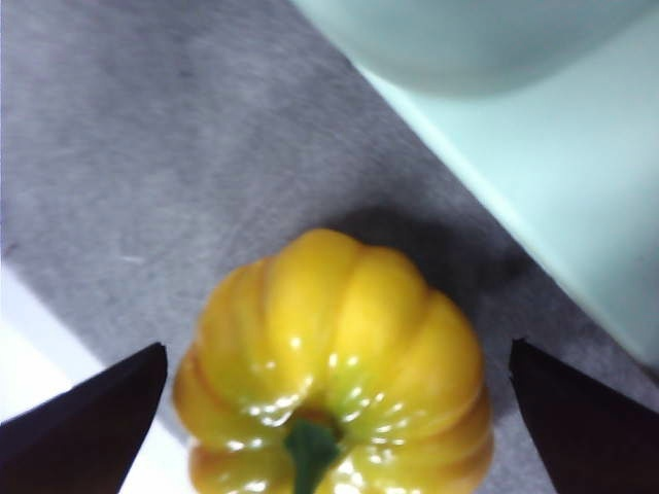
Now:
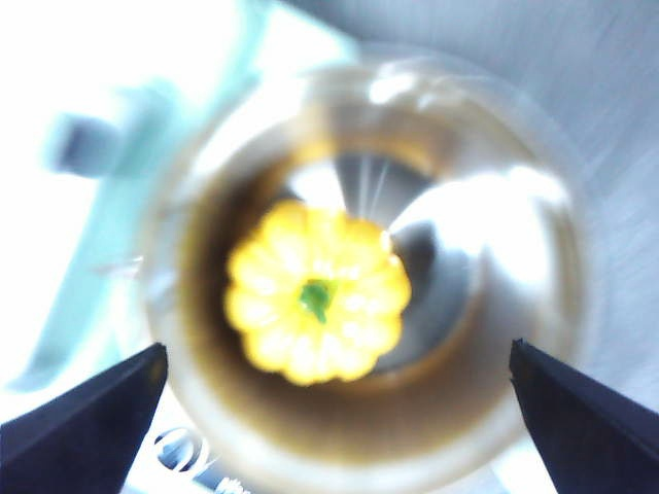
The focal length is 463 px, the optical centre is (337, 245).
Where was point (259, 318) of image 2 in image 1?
out of view
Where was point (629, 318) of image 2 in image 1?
out of view
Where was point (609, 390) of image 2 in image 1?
on the gripper
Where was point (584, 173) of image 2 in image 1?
out of view
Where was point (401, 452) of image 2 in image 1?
out of view
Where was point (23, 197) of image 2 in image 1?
out of view
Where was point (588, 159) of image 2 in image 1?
out of view
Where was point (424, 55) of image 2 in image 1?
out of view
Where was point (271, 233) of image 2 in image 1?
out of view
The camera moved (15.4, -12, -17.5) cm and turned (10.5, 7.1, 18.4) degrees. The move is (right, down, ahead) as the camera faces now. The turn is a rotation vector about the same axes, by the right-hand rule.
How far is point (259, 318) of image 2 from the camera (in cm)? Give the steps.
In image 1: out of view, so can't triangulate
Depth ≈ 19.8 cm
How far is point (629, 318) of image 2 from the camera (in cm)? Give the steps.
In image 1: out of view, so can't triangulate
Depth ≈ 29.6 cm
